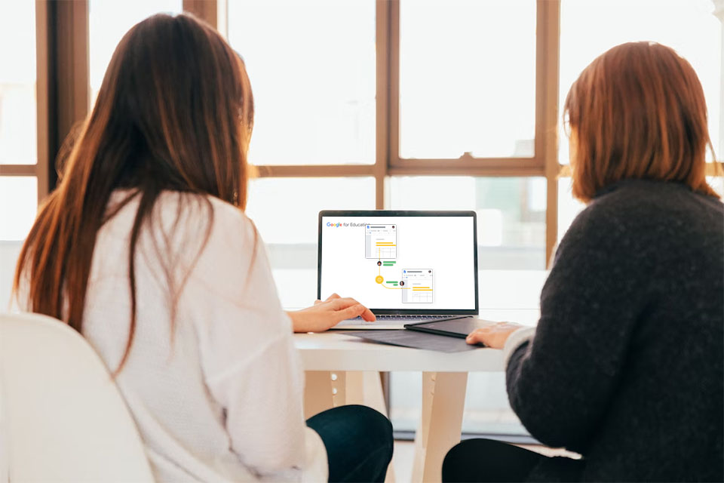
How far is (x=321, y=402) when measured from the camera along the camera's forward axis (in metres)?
1.67

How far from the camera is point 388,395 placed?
2648 millimetres

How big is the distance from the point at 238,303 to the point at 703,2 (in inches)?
99.0

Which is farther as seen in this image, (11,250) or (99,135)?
(11,250)

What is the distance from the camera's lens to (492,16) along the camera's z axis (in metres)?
2.65

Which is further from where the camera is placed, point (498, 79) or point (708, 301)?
point (498, 79)

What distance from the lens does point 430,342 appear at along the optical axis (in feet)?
4.06

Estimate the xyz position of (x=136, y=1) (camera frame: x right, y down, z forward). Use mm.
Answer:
(-953, -1014, 2750)

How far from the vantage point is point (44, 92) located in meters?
2.58

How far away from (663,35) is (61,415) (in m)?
2.57

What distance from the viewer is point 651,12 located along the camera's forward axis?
2.56m

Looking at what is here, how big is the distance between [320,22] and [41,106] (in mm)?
1163

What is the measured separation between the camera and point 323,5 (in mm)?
2688

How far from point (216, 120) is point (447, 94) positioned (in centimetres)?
187

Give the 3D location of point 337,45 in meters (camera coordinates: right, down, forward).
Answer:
(-0.10, -0.81, 2.68)

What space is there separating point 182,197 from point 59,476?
383 millimetres

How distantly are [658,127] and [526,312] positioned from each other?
3.14ft

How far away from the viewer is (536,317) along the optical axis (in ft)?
5.45

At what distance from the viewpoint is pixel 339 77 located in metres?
2.69

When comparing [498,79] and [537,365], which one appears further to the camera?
[498,79]

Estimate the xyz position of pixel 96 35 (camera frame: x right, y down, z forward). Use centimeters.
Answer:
(-111, -86, 272)
